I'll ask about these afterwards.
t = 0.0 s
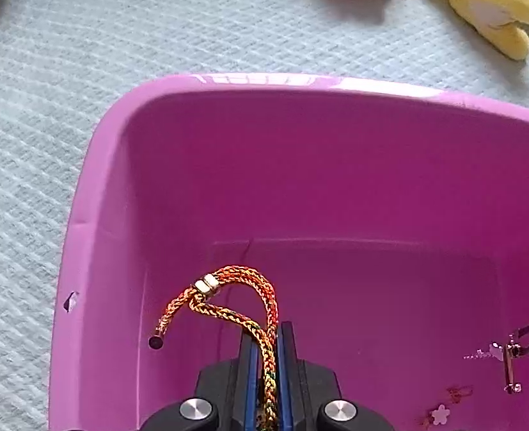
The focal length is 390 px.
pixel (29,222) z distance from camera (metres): 0.345
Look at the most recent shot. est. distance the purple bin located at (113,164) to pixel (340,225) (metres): 0.201
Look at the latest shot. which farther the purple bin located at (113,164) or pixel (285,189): pixel (285,189)
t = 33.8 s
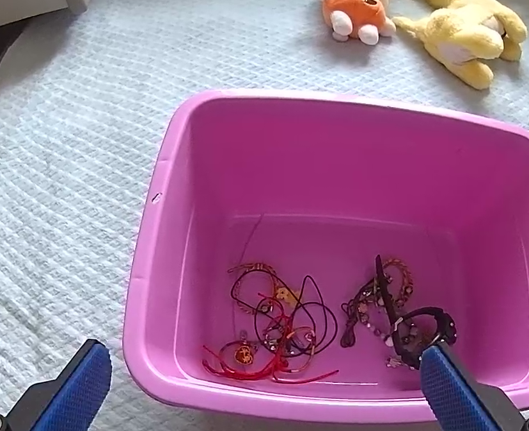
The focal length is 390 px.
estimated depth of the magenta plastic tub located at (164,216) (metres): 0.284
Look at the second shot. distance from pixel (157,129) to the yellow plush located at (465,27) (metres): 0.521
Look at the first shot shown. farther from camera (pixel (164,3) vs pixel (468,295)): pixel (164,3)
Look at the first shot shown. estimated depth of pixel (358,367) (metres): 0.308
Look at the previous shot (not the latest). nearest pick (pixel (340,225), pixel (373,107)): pixel (373,107)
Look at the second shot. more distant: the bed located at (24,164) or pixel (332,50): pixel (332,50)
